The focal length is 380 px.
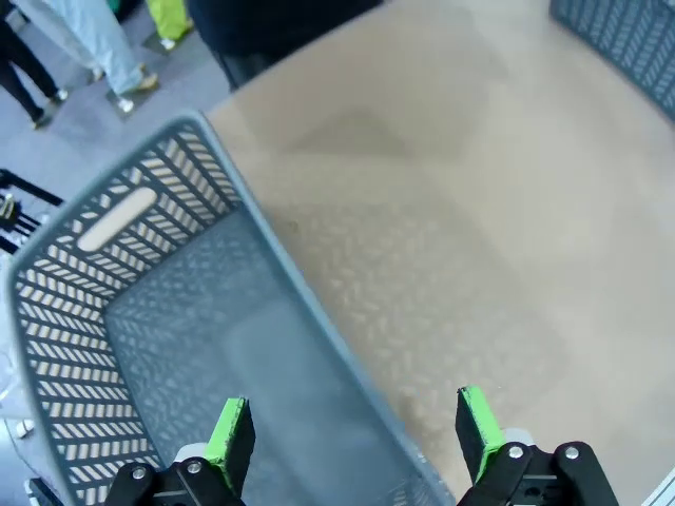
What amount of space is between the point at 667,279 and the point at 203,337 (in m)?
0.431

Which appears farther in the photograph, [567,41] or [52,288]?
[567,41]

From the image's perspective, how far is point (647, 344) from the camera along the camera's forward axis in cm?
25.4

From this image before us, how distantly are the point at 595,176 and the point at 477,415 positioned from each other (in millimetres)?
309

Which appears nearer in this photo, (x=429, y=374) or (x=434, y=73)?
(x=429, y=374)

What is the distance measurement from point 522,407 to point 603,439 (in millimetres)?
85

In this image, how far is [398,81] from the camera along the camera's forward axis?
0.360 metres

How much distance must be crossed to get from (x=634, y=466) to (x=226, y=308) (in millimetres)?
390

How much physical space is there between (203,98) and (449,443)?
5.767 ft

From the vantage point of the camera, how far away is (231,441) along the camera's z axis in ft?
0.346

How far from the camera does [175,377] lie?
0.310m

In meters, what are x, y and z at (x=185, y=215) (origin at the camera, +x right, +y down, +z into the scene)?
(-0.139, -0.048, 0.314)

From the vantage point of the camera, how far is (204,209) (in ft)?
1.050

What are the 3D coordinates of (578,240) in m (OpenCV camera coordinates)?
(0.206, -0.025, 0.289)

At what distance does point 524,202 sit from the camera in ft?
1.003

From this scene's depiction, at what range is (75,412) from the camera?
0.762 feet

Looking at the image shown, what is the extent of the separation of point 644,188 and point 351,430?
1.177ft

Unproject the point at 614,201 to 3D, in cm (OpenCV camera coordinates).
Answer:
(25.5, -6.4, 29.1)

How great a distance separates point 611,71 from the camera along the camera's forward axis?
0.328 meters

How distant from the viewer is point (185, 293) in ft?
1.081

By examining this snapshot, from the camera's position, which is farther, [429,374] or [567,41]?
[567,41]
